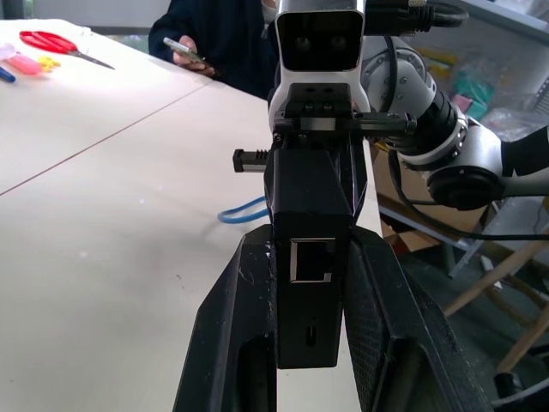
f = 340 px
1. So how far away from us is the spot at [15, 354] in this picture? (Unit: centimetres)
20.2 centimeters
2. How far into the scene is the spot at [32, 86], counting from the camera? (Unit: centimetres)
48.6 centimeters
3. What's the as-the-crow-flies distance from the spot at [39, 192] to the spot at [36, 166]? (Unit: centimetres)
4.9 centimeters
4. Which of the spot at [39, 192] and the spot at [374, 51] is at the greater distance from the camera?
the spot at [39, 192]
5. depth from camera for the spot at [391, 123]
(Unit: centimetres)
16.1 centimeters
